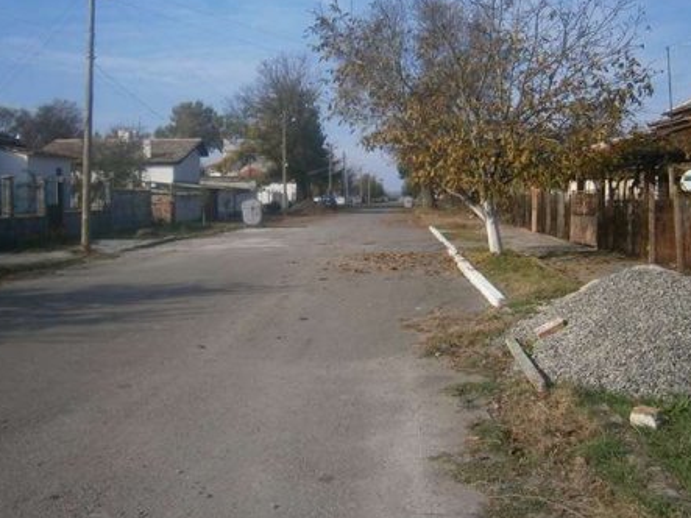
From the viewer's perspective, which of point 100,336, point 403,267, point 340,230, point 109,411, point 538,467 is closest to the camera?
point 538,467

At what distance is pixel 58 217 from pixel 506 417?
88.9 feet

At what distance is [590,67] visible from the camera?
2058 cm

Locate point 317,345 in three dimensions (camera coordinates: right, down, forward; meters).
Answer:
(-0.34, 1.03, 10.68)

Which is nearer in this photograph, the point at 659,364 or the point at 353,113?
the point at 659,364

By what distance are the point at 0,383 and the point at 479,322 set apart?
6.13 meters

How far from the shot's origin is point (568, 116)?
20717 millimetres

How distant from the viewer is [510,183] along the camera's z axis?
2139cm

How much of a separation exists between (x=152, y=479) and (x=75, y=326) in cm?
672

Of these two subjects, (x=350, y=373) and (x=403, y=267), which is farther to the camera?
(x=403, y=267)

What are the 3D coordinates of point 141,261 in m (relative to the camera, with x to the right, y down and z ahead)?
(-5.55, 0.06, 24.25)

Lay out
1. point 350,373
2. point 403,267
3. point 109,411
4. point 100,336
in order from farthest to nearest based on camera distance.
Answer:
point 403,267, point 100,336, point 350,373, point 109,411

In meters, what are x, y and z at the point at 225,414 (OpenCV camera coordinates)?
(-0.99, 1.28, 7.42)

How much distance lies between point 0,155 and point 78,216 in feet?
23.4

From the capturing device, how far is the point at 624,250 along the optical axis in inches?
892

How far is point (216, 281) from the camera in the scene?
17970mm

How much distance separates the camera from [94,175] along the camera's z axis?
46.6 metres

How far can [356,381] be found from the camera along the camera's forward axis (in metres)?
8.74

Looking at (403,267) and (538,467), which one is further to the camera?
(403,267)

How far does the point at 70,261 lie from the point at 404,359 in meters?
16.1

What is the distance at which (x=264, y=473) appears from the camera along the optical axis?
19.3ft

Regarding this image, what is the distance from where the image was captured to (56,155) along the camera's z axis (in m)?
43.6

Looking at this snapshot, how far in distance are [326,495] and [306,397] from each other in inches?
102
